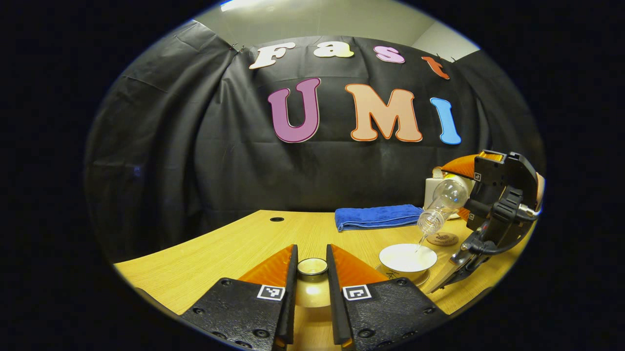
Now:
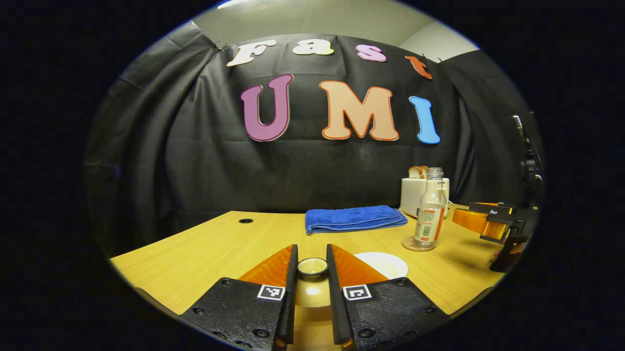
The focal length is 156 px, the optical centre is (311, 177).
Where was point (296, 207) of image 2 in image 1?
[326, 206]
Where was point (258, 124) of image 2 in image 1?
[287, 126]
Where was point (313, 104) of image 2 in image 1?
[340, 107]
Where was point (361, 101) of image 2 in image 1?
[386, 103]
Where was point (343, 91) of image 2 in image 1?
[368, 94]
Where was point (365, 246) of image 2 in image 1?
[394, 242]
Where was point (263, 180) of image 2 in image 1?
[294, 180]
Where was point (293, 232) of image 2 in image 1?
[325, 229]
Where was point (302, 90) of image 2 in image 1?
[328, 93]
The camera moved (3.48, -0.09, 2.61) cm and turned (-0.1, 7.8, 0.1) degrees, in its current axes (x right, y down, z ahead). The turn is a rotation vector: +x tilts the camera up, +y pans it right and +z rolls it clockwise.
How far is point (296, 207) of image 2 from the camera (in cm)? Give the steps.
Match in image 1: (326, 206)
Lens distortion: small
With the camera's turn undone = (326, 206) rotated by (0.1, -7.8, -0.1) degrees = (305, 206)
Disparity in x = 305 − 296 = 9 px, too small to triangulate
Estimated depth ≈ 66.1 cm
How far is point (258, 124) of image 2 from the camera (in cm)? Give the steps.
Match in image 1: (287, 126)
Lens distortion: too large to triangulate
Estimated depth ≈ 61.3 cm
